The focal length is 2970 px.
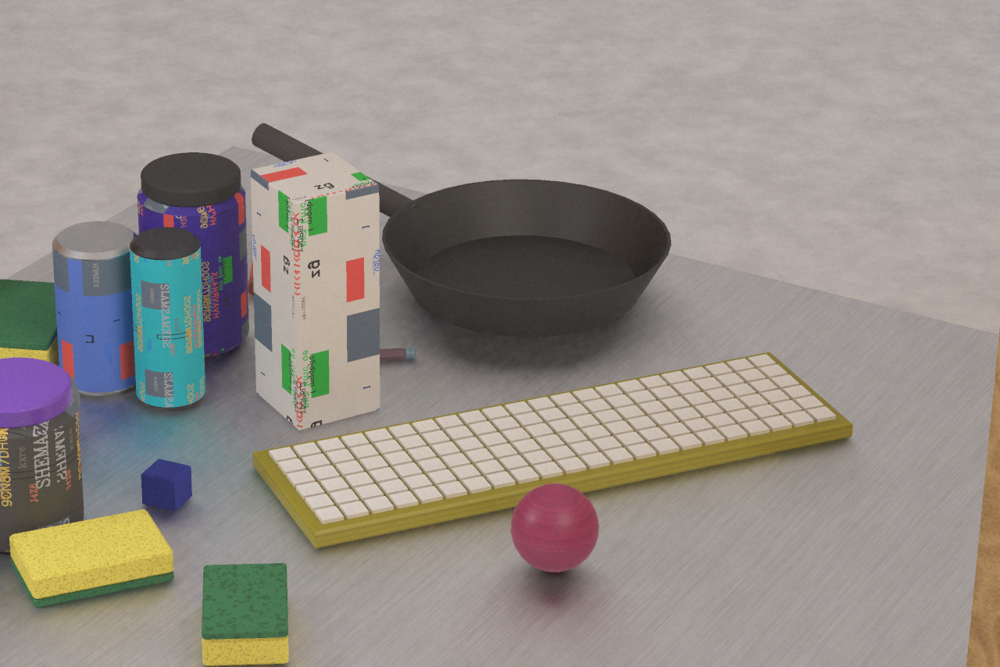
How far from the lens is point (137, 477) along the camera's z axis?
2.184m

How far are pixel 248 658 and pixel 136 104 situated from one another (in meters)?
2.643

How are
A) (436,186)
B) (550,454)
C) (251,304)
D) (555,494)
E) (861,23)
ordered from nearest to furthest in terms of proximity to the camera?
1. (555,494)
2. (550,454)
3. (251,304)
4. (436,186)
5. (861,23)

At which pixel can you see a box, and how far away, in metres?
[316,289], 2.208 metres

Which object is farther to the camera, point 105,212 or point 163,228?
point 105,212

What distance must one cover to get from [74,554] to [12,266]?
1.999 metres

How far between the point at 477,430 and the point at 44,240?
1952 mm

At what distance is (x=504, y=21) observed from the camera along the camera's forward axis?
485.2 centimetres

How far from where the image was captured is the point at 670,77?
4.639 meters

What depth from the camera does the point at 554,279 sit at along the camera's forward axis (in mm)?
2489

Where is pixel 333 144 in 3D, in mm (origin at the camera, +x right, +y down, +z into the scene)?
(-246, -278, 4379)

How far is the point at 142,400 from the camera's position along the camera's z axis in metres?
2.280

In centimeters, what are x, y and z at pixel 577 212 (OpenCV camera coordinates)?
(6.7, -10.5, 256.0)

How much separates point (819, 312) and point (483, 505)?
43.8 centimetres

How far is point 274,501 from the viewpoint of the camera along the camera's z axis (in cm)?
215.6

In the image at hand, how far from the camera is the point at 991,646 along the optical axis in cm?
149.0

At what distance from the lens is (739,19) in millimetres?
4878

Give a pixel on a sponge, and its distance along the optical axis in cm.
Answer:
(91, 558), 203.4 cm
